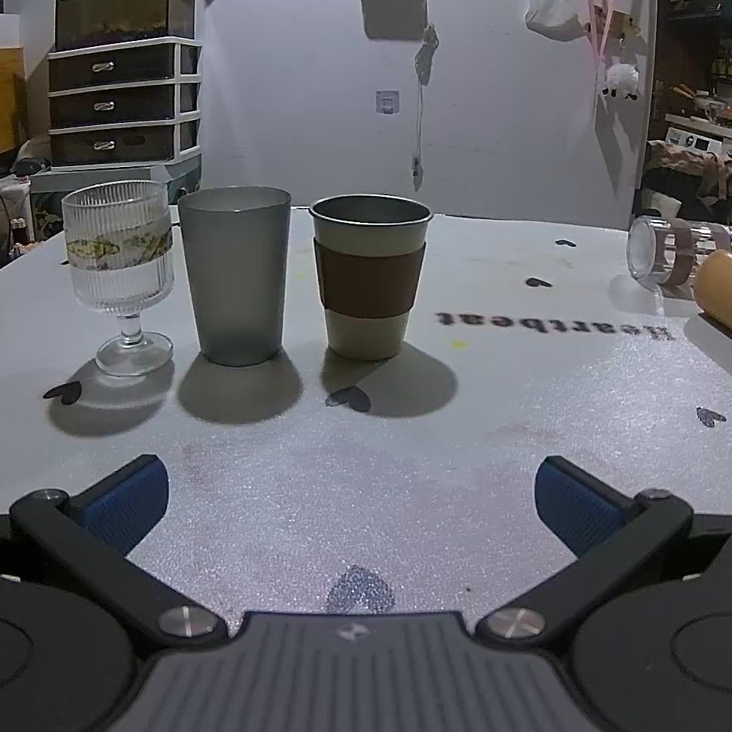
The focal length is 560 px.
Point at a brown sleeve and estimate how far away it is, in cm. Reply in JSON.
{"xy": [370, 283], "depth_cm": 36.0}
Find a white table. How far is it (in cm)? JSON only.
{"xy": [502, 384], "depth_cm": 36.7}
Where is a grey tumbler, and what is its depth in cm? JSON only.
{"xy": [238, 276], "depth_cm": 35.2}
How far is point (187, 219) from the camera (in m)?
0.335
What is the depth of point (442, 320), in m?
0.456
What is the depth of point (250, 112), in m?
1.292
